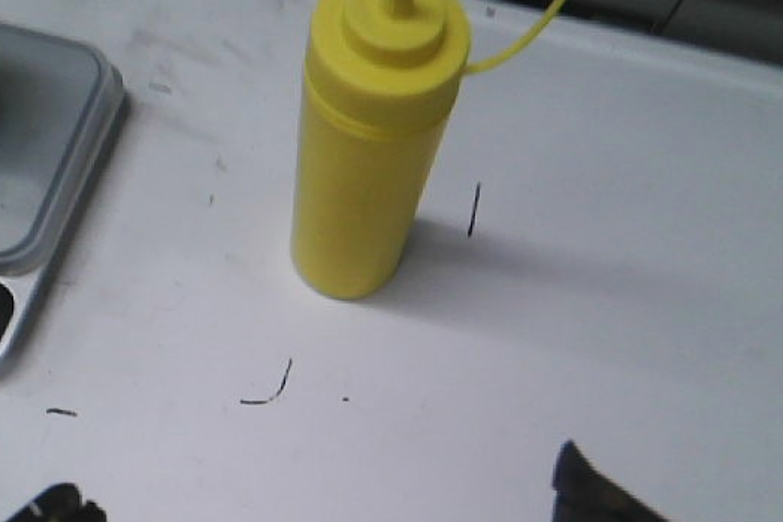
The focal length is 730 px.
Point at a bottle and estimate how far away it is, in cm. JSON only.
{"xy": [389, 48], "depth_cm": 26.0}
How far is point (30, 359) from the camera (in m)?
0.388
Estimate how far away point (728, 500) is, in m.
0.381
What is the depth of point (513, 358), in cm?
40.7
